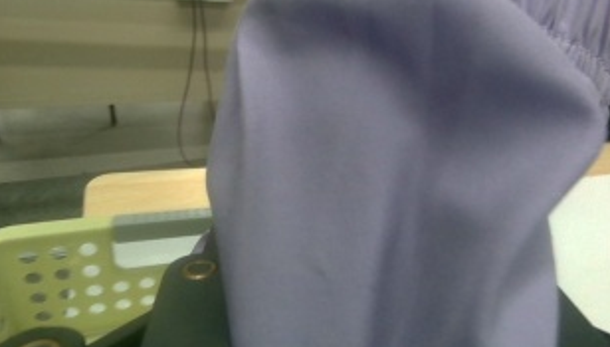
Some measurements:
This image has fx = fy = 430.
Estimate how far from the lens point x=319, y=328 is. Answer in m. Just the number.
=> 0.062
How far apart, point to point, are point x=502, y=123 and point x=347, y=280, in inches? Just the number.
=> 1.3
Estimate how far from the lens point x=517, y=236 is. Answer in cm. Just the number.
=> 6.2
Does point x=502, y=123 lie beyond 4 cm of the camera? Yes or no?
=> Yes
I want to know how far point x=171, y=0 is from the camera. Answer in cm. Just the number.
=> 122.6
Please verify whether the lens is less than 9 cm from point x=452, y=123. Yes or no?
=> Yes
